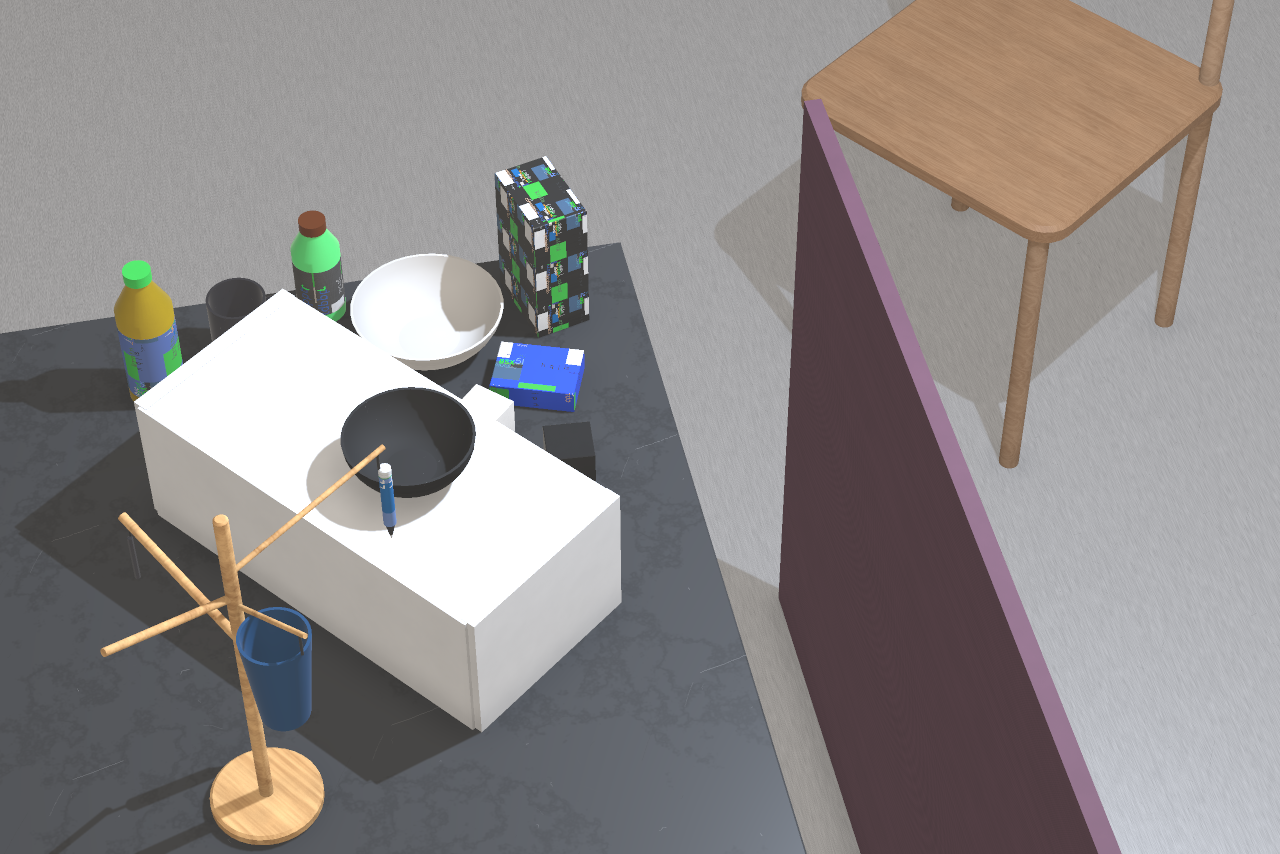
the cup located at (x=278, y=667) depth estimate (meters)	2.41
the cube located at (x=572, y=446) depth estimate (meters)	2.93
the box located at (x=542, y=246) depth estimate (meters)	3.01
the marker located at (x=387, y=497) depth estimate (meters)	2.54
